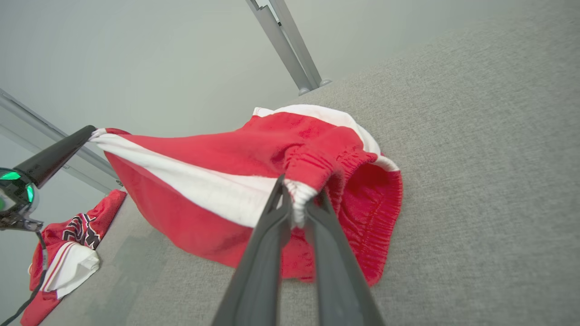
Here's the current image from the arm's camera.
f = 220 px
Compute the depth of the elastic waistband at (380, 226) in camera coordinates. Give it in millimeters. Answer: The range from the camera to the elastic waistband at (380, 226) is 148 mm.
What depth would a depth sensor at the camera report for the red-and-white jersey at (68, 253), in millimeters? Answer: Along the camera's viewing axis, the red-and-white jersey at (68, 253) is 373 mm out.
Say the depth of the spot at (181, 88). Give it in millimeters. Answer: In camera coordinates, the spot at (181, 88) has a depth of 703 mm.
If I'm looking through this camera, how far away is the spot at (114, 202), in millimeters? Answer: The spot at (114, 202) appears at a camera distance of 447 mm.
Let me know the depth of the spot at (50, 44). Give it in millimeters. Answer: Along the camera's viewing axis, the spot at (50, 44) is 635 mm out.
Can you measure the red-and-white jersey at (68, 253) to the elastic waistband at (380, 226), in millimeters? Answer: The Euclidean distance from the red-and-white jersey at (68, 253) to the elastic waistband at (380, 226) measures 513 mm.
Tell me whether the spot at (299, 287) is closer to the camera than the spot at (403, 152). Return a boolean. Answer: True
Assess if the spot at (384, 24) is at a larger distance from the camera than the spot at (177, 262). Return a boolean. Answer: True
